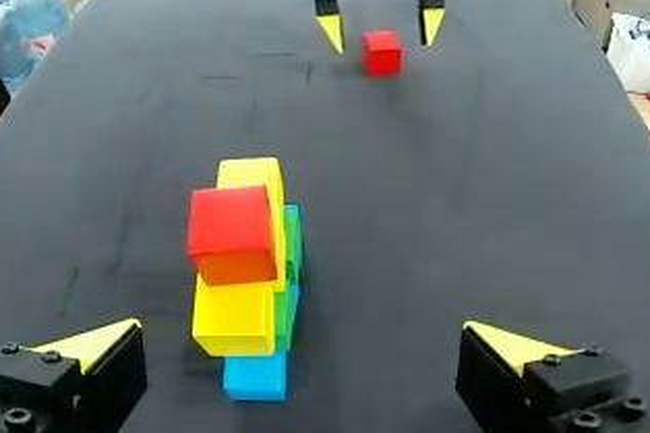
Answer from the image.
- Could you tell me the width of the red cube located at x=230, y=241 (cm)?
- ~3.3 centimetres.
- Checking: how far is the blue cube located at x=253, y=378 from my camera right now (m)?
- ~0.205 metres.
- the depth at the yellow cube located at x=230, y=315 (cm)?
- ~16.7 centimetres.
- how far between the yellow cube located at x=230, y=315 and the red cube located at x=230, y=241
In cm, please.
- ~3.4 centimetres.
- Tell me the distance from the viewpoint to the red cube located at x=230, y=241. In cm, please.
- ~15.8 centimetres.
